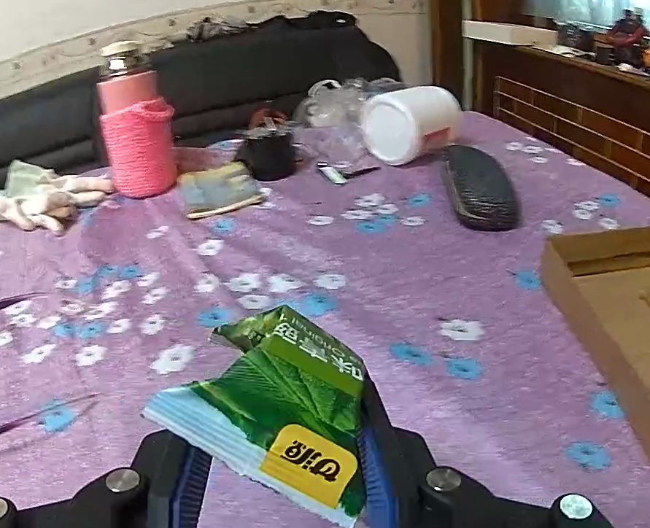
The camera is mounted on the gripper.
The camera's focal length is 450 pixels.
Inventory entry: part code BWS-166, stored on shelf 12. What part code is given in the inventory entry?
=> BWS-166
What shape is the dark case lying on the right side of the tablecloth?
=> It is a long oval with rounded ends.
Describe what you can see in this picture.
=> A gripper is holding a small green packet over a table with a purple floral cloth, with a pink-covered bottle, a white container, a dark case, gloves and a cardboard box around it.
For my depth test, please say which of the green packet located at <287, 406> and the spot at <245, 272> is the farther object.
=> The spot at <245, 272>.
